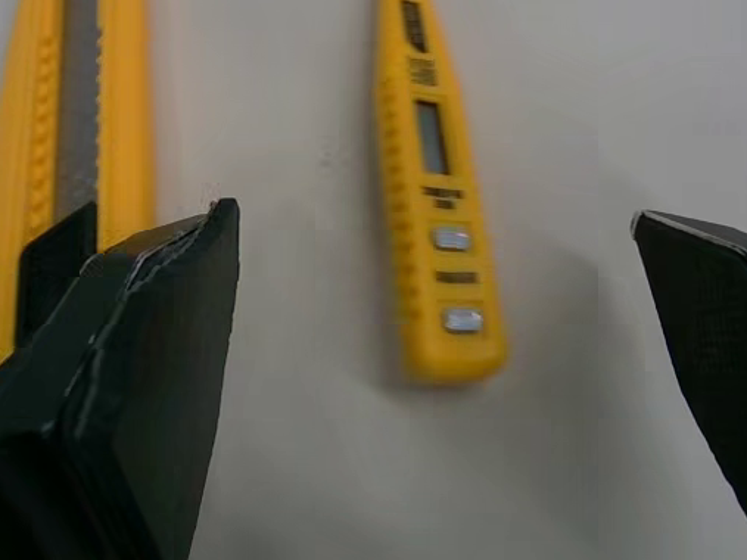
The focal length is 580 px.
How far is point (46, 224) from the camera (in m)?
0.113
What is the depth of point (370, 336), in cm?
10.9
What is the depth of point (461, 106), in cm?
12.2
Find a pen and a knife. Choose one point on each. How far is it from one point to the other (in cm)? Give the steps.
Pen: at (430, 176), depth ≈ 11.2 cm
Knife: at (71, 103), depth ≈ 12.7 cm
Offset in the image plane ≈ 8.0 cm
Depth offset = 12.7 − 11.2 = 1.5 cm
Distance = √(offset in the image plane² + depth offset²) = √(8.0² + 1.5²) = 8.1 cm
